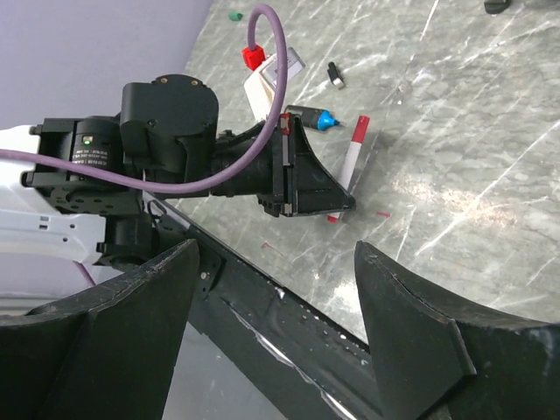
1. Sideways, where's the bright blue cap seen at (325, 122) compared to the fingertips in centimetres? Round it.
5 right
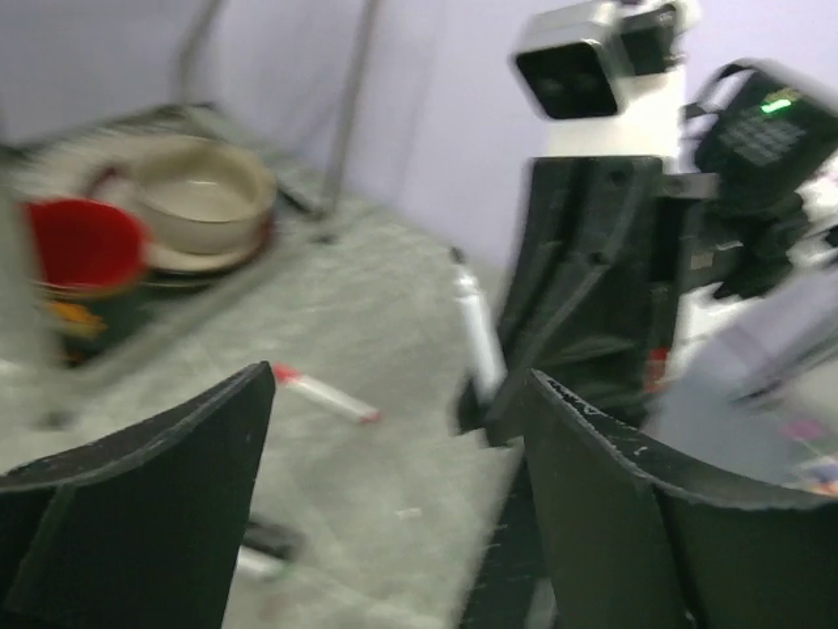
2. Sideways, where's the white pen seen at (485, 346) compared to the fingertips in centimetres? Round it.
3 right
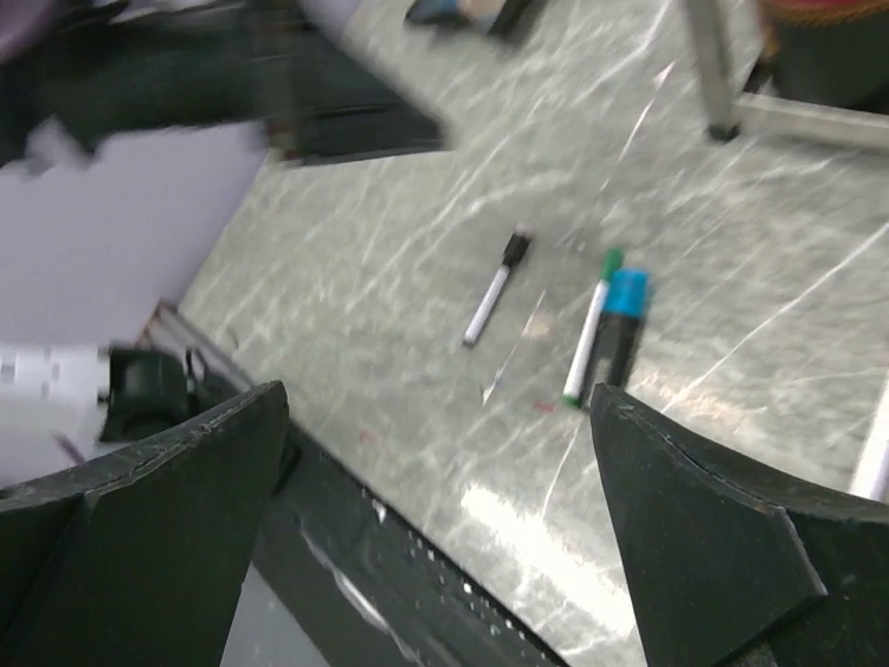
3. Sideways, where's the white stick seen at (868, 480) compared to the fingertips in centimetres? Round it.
22 right
